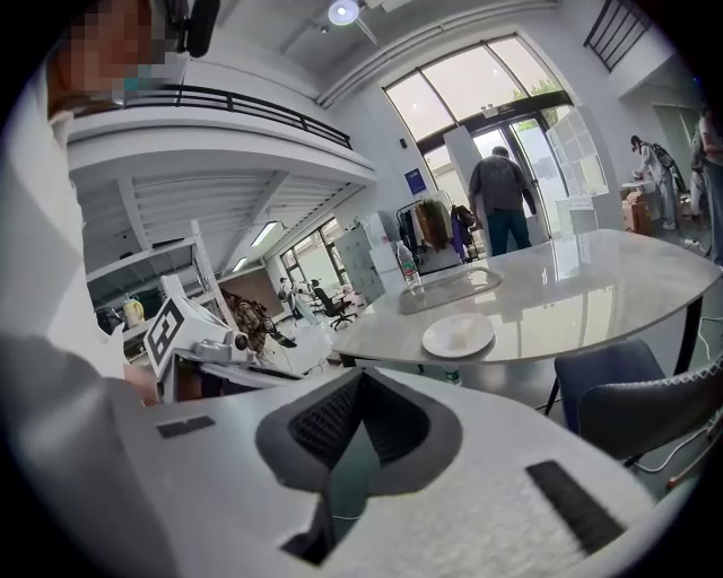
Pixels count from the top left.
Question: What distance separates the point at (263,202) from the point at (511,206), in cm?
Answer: 329.9 centimeters

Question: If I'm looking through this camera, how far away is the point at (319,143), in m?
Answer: 2.027 meters

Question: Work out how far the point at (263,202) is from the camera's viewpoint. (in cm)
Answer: 245.5 centimeters

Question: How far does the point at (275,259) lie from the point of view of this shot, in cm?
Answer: 492.9 centimeters

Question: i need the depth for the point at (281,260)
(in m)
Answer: 5.020 meters

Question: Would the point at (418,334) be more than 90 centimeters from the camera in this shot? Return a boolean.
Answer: False

